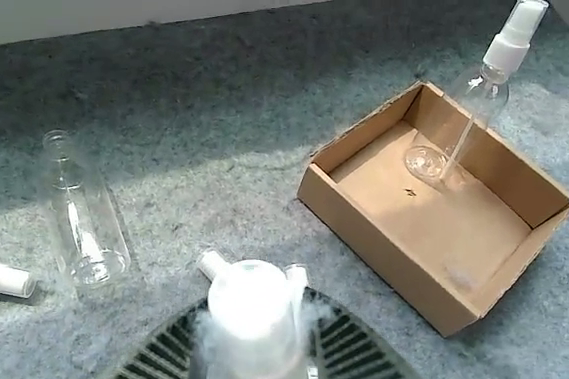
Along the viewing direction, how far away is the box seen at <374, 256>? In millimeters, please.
325 mm.
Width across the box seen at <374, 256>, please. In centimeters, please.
15.9 cm.
